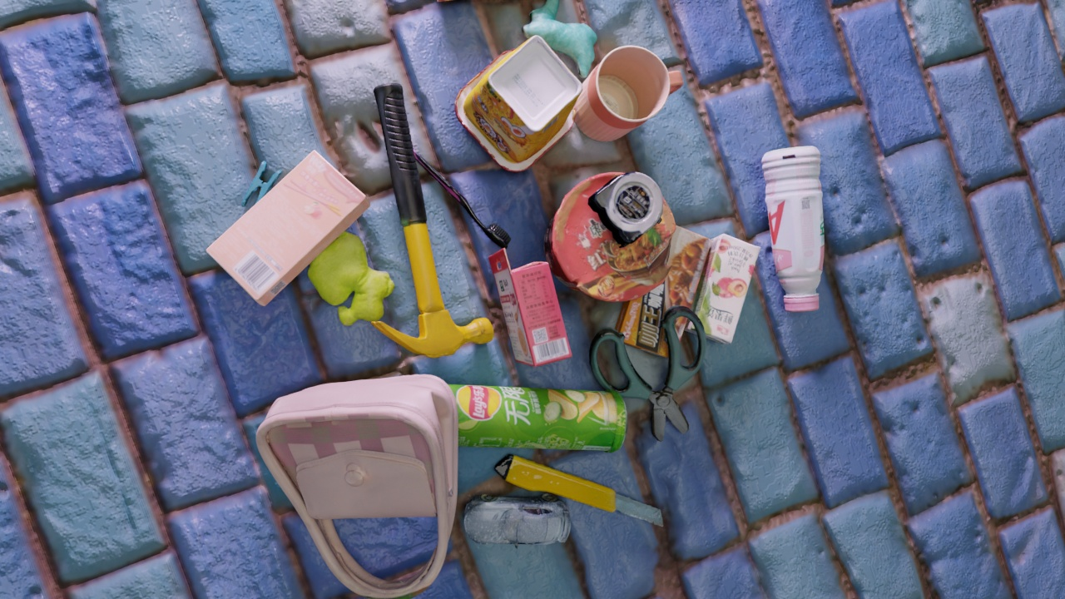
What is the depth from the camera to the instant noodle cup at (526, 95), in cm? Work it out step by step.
Opposite edges: (479, 142), (565, 64)
Physical span parallel to the image plane ≈ 12.7 cm
Apparent span = √((565 − 479)² + (142 − 64)²) = 116 px
Focal length ≈ 760 px
Depth = focal length × physical span / apparent span = 760 × 12.7 / 116 = 83.2 cm
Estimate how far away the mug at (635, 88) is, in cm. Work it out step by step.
Opposite edges: (656, 55), (586, 135)
Physical span parallel to the image plane ≈ 12.1 cm
Apparent span = √((656 − 586)² + (135 − 55)²) = 106 px
Depth = focal length × physical span / apparent span = 760 × 12.1 / 106 = 86.8 cm
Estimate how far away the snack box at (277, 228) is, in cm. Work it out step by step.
Opposite edges: (233, 279), (343, 175)
Physical span parallel to the image plane ≈ 16.0 cm
Apparent span = √((343 − 233)² + (279 − 175)²) = 151 px
Depth = focal length × physical span / apparent span = 760 × 16.0 / 151 = 80.5 cm
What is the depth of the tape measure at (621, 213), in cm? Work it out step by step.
Opposite edges: (604, 225), (657, 184)
Physical span parallel to the image plane ≈ 6.9 cm
Apparent span = √((657 − 604)² + (225 − 184)²) = 67 px
Depth = focal length × physical span / apparent span = 760 × 6.9 / 67 = 78.3 cm
